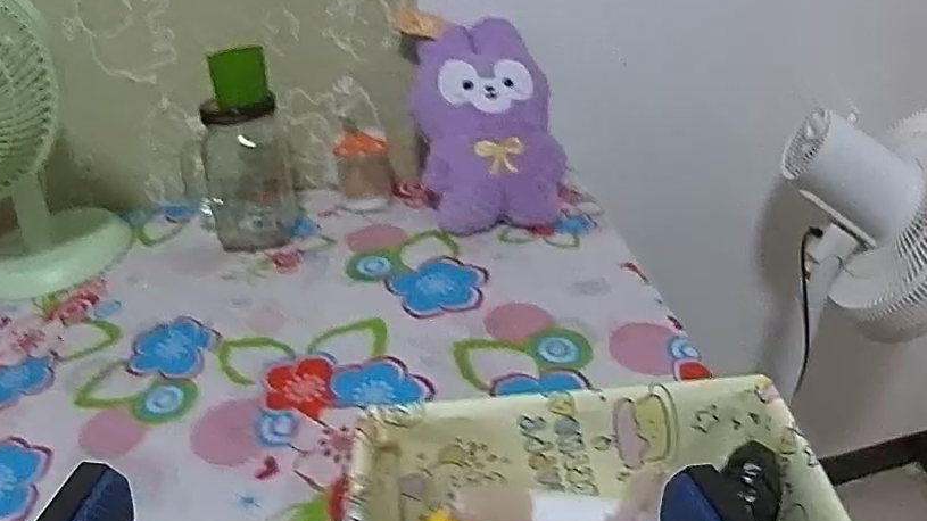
If the image were spun half a turn in its own plane, would the purple plush rabbit located at column 479, row 87 lie to the left or right of the white floor fan located at column 921, row 200?

right

If the camera pans right, will the white floor fan located at column 921, row 200 drift toward the middle of the frame?

yes

